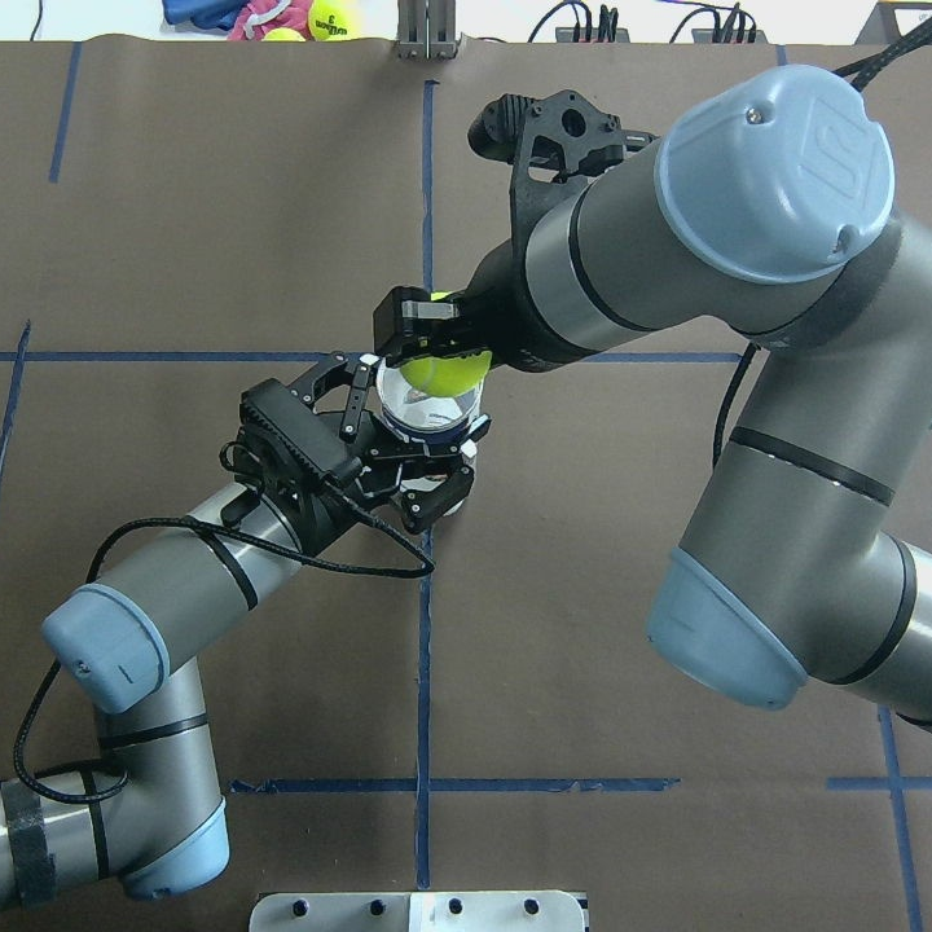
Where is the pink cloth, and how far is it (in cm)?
(297, 17), 114.6 cm
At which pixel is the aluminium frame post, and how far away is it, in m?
(426, 31), 0.994 m
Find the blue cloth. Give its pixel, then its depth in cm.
(223, 13), 116.9 cm
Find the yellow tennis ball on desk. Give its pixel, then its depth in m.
(329, 20), 1.116 m
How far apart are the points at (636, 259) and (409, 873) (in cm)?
56.0
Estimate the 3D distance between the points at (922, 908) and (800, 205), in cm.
66.6
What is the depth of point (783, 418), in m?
0.389
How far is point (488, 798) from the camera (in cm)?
75.5
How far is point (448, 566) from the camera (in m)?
0.823
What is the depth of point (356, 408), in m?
0.649
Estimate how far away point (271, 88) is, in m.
1.019
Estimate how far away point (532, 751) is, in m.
0.764
